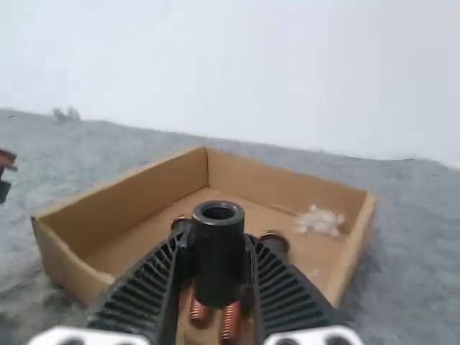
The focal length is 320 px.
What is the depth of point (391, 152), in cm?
39.1
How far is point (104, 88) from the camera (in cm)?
45.9
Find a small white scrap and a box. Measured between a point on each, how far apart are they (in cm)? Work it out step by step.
Small white scrap: pixel (320, 221), depth ≈ 23.8 cm
Box: pixel (93, 235), depth ≈ 21.1 cm
Difference across the image ≈ 15.4 cm
Depth difference = 23.8 − 21.1 = 2.7 cm
Distance = √(difference across the image² + depth difference²) = √(15.4² + 2.7²) = 15.6 cm
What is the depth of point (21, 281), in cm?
18.9
